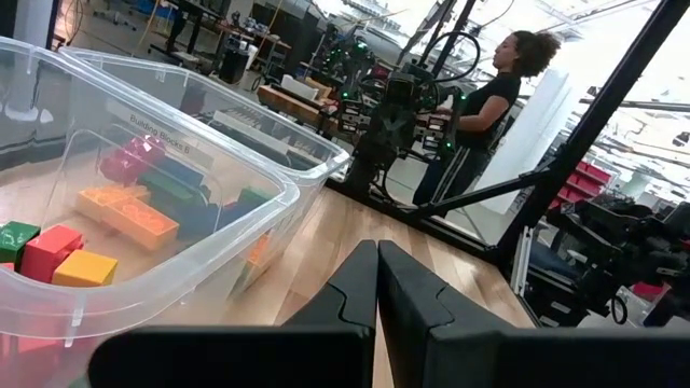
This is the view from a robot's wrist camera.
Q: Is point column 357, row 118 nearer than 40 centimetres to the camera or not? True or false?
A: False
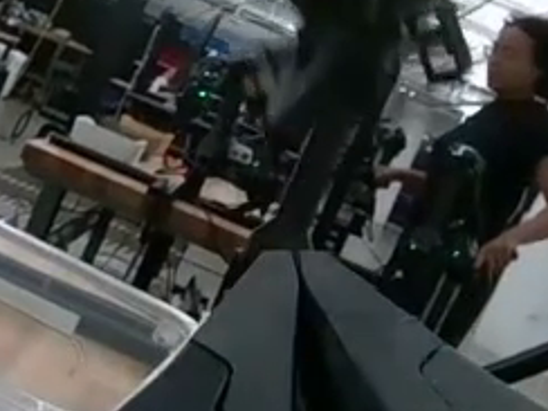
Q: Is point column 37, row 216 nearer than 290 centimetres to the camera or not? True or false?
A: True
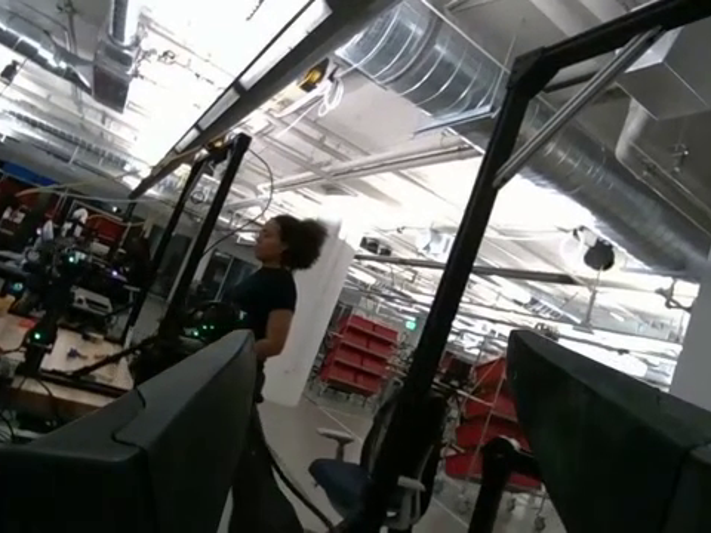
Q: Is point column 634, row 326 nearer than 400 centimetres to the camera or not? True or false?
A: False
